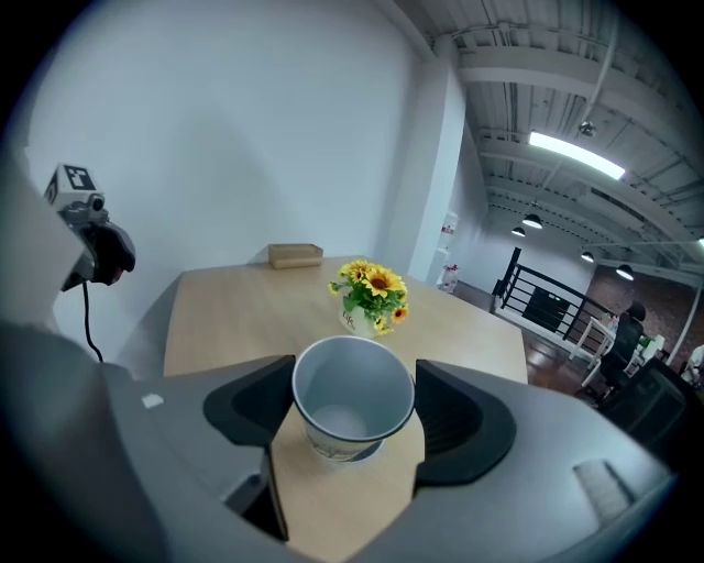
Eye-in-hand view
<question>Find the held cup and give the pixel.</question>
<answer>x=352, y=387</answer>
